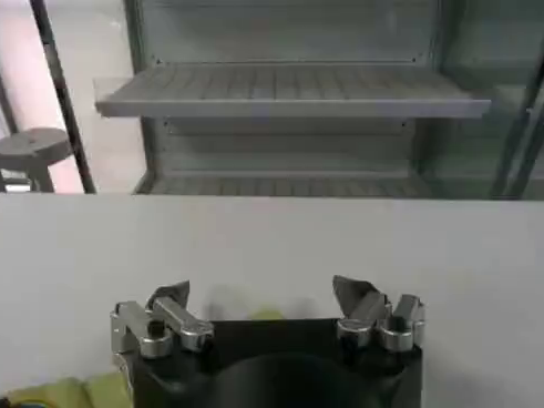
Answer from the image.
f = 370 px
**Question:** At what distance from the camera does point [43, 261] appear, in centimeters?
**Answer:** 26.1 cm.

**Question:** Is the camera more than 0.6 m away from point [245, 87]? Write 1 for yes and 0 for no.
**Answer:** 1

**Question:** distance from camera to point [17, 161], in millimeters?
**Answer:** 1216 mm.

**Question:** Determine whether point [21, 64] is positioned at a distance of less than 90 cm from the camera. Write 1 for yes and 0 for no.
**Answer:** 0

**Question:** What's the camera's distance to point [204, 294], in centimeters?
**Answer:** 23.5 cm.

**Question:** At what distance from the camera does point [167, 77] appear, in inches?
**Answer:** 39.9 in.

